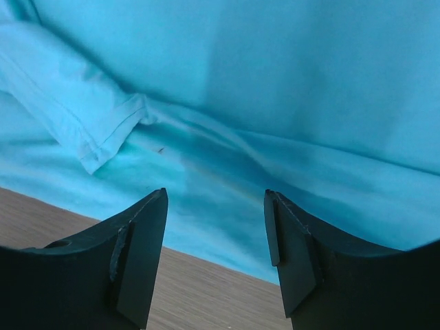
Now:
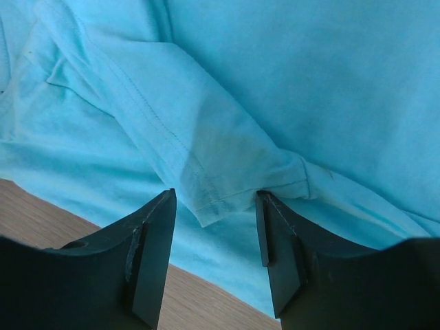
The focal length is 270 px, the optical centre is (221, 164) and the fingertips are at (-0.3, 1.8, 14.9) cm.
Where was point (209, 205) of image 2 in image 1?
[90, 153]
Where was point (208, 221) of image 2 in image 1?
[93, 166]
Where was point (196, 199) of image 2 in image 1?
[79, 149]
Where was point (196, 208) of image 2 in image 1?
[80, 157]
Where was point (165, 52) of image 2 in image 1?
[25, 29]
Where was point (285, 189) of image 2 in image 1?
[128, 120]
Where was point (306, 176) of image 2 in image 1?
[143, 105]
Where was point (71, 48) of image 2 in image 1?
out of view
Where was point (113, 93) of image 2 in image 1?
[5, 74]
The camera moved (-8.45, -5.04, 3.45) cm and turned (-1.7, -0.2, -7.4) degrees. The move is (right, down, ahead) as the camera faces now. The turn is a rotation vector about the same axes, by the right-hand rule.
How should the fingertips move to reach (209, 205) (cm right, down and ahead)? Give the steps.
Match in image 1: (90, 153)
Lens distortion: small
Without the rotation = (90, 153) rotated by (1.7, 0.2, 7.4) degrees = (94, 128)
Parallax in x = 94 - 209 = -115 px
Pixels from centre = 94 - 221 = -127 px
Depth = (focal length · move right - pixels from centre · move ahead) / parallax = (270 · (-8.45) - (-127) · 3.45) / (-115) = (-2281.5 - (-438.15)) / (-115) = -1843.35 / (-115) = 16.0 cm
Right of the camera = (x - centre x) · depth / focal length = (209 - 221) · 16.0 / 270 = -0.7 cm
Down from the camera = (y - centre y) · depth / focal length = (205 - 164) · 16.0 / 270 = 2.4 cm
Offset = (right, down, depth) - fingertips = (-0.7, 2.4, 16.0) - (-0.3, 1.8, 14.9) = (-0.4, 0.6, 1.1) cm
Would closing now pinch that exact spot? maybe
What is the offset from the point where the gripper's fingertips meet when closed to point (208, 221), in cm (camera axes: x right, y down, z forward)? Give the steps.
Match in image 1: (93, 166)
Lens distortion: small
Without the rotation = (93, 166) rotated by (1.7, 0.2, 7.4) degrees = (95, 142)
Parallax in x = 95 - 208 = -113 px
Pixels from centre = 95 - 221 = -126 px
Depth = (focal length · move right - pixels from centre · move ahead) / parallax = (270 · (-8.45) - (-126) · 3.45) / (-113) = (-2281.5 - (-434.7)) / (-113) = -1846.8 / (-113) = 16.3 cm
Right of the camera = (x - centre x) · depth / focal length = (208 - 221) · 16.3 / 270 = -0.8 cm
Down from the camera = (y - centre y) · depth / focal length = (221 - 164) · 16.3 / 270 = 3.4 cm
Offset = (right, down, depth) - fingertips = (-0.8, 3.4, 16.3) - (-0.3, 1.8, 14.9) = (-0.5, 1.6, 1.4) cm
Would closing now pinch that exact spot? no
